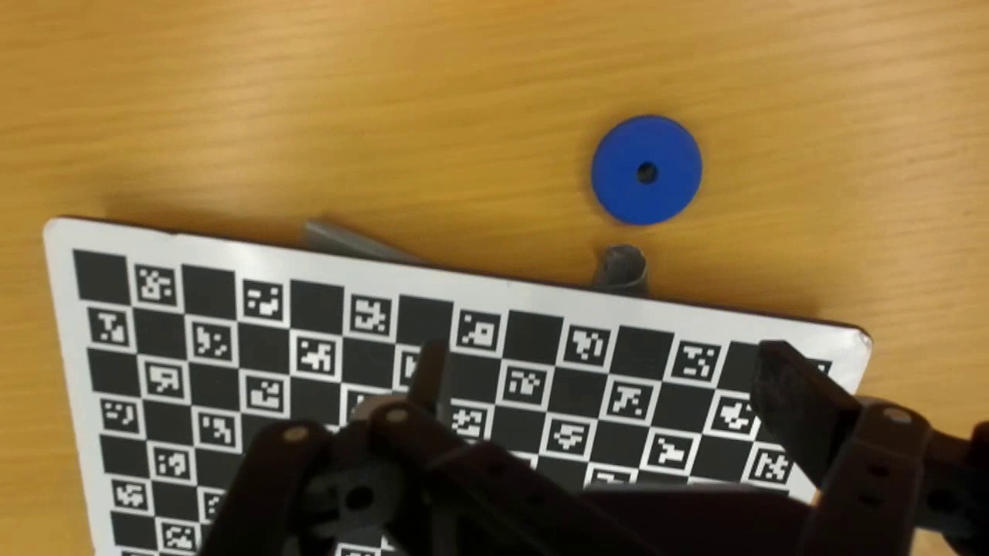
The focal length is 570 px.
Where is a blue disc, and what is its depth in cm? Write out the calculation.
Position in the image: (618, 161)
Edge pixels: (591, 170), (702, 170)
Apparent size = 702 - 591 = 111 px
Actual size ~ 3.8 cm
Depth = focal length * actual size / apparent size = 570 * 3.8 / 111 = 19.5 cm
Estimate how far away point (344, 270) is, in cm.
20.3
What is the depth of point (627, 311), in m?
0.20
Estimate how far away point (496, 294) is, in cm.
20.3
